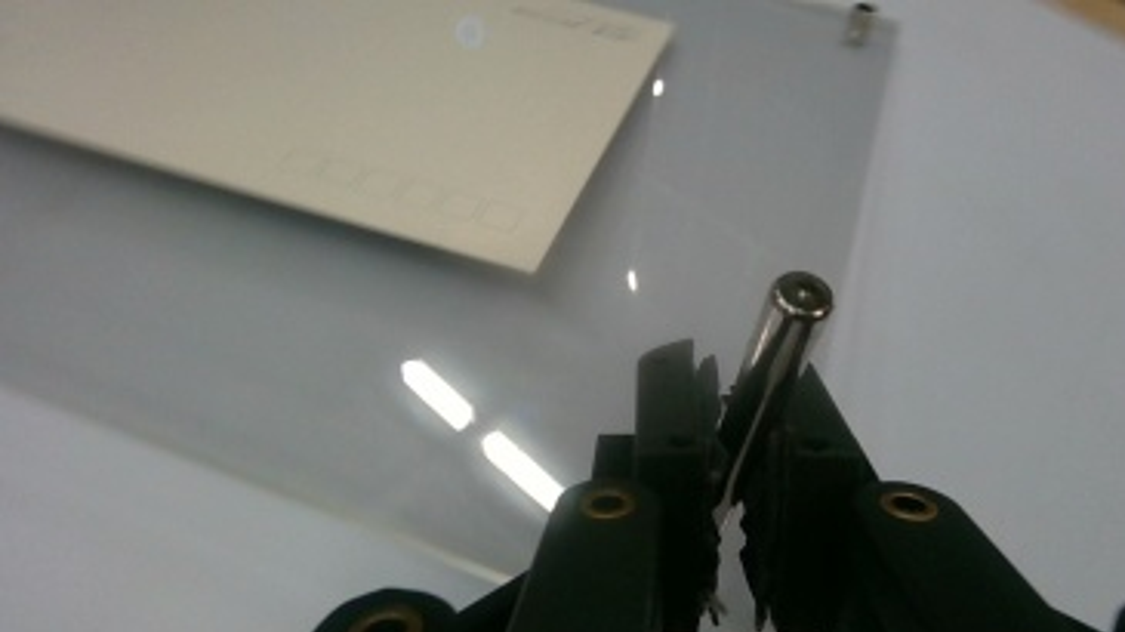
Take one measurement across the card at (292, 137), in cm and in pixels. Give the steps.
Physical span ~ 15.2 cm
Edges: (50, 137), (611, 137)
Span in pixels = 611 - 50 = 561 px
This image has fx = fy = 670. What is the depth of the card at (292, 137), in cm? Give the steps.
Depth = focal length * physical span / span in pixels = 670 * 15.2 / 561 = 18.2 cm
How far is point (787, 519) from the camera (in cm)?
7.9
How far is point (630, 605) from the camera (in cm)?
5.9
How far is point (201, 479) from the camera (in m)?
0.135
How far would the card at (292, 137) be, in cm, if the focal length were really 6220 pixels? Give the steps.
Depth = focal length * physical span / span in pixels = 6220 * 15.2 / 561 = 168.5 cm
